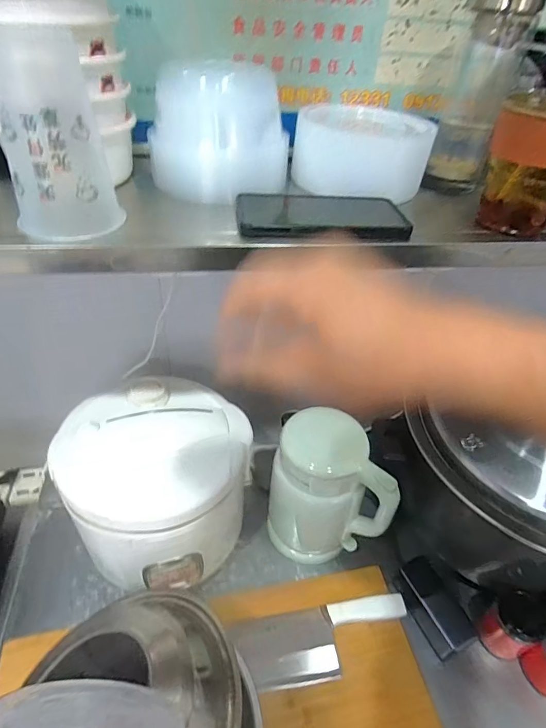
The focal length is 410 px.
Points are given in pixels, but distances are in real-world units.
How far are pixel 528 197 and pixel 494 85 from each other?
0.488ft

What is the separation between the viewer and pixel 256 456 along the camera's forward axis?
0.845m

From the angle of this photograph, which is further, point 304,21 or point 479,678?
point 479,678

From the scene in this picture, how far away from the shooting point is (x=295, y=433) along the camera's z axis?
61.9cm

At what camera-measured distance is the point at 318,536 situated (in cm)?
68.0

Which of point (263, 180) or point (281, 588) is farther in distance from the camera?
point (281, 588)

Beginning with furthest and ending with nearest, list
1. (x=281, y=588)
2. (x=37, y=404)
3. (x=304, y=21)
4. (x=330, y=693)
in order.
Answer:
1. (x=37, y=404)
2. (x=281, y=588)
3. (x=330, y=693)
4. (x=304, y=21)

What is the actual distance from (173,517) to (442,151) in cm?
55.4

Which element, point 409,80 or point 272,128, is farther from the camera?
point 409,80

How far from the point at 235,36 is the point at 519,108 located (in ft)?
0.980

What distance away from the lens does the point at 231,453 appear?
56.7 centimetres

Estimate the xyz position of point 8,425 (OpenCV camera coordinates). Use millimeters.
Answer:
(-502, 117, 785)

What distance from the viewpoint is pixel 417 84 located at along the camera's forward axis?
0.499 m

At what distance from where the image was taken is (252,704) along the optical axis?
18.65 inches

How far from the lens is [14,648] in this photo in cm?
58.9

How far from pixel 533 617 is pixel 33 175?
83.8 cm

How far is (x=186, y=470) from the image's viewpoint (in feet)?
1.784

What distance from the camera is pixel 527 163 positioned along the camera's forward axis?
374 millimetres

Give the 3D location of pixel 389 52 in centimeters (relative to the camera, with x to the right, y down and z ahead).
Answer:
(13.3, -35.7, 47.4)

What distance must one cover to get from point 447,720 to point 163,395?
0.593m

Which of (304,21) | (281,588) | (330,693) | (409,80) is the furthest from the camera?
(281,588)

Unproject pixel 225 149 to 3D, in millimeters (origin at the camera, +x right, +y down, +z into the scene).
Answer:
(-47, -216, 416)

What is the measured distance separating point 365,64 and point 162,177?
27.4 cm
